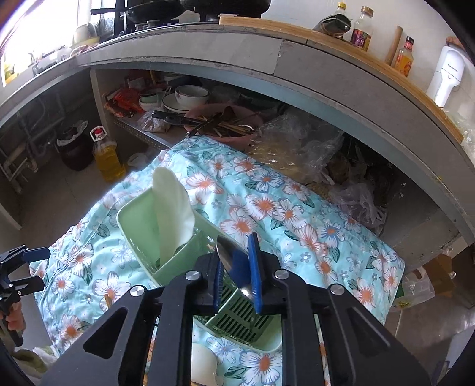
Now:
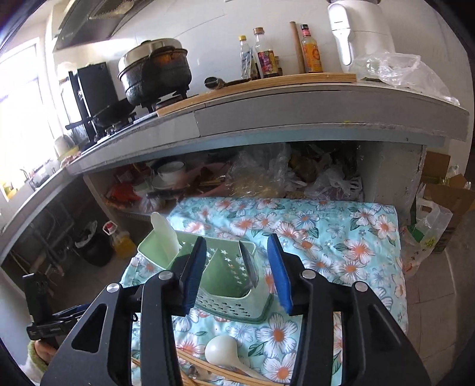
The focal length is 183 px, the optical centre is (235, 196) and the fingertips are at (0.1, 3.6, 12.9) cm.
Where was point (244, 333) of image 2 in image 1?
[228, 352]
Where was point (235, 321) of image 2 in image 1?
[221, 334]
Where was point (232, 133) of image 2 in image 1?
[323, 98]
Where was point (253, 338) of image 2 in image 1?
[236, 359]
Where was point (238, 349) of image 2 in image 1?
[217, 367]
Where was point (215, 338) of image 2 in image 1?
[194, 347]
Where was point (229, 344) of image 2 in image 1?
[209, 360]
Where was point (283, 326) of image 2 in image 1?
[272, 355]
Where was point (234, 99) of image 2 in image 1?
[352, 61]
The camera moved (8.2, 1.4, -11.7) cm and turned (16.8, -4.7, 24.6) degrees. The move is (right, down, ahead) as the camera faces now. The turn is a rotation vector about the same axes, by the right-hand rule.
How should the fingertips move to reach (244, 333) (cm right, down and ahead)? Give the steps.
In image 1: (228, 352)
Lens distortion: too large to triangulate
Depth by eye ≈ 22.2 cm
Right of the camera ≈ 1.4 cm
Down from the camera ≈ 21.0 cm
Offset = (right, down, depth) - fingertips = (1.4, 21.0, 22.2) - (0.1, 3.6, 12.9) = (1.3, 17.4, 9.3) cm
Would the fingertips close on that exact spot? no
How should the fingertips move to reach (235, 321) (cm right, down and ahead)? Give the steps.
In image 1: (221, 334)
Lens distortion: too large to triangulate
Depth by eye ≈ 24.4 cm
Right of the camera ≈ 0.1 cm
Down from the camera ≈ 20.1 cm
Offset = (right, down, depth) - fingertips = (0.1, 20.1, 24.4) - (0.1, 3.6, 12.9) = (0.0, 16.5, 11.5) cm
Would the fingertips close on that exact spot? no
